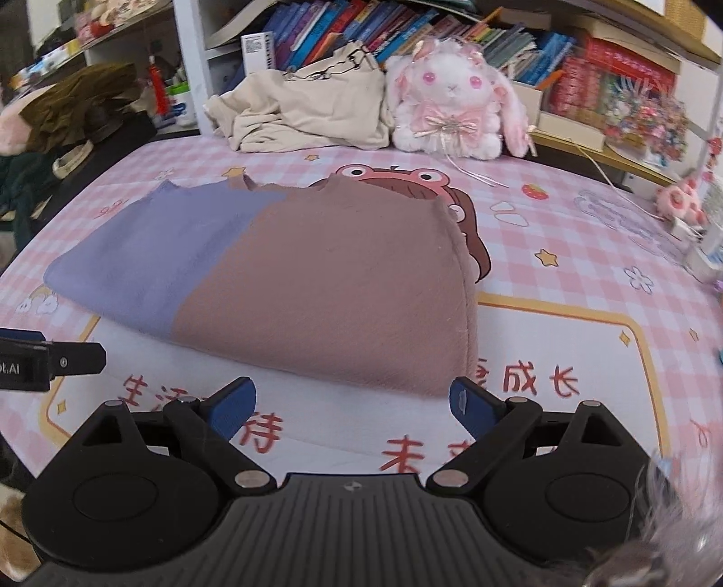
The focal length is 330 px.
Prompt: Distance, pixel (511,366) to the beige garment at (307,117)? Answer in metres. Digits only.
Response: 0.443

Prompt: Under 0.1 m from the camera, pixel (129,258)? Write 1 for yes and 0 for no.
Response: 0

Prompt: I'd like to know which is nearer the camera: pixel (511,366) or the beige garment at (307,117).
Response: pixel (511,366)

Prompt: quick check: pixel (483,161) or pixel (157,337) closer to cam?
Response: pixel (157,337)

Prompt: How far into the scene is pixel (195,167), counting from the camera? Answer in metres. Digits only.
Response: 0.458

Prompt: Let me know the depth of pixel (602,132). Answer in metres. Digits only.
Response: 0.403

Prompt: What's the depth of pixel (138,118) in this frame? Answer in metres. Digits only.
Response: 0.562

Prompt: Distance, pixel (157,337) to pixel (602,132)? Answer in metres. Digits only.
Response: 0.686

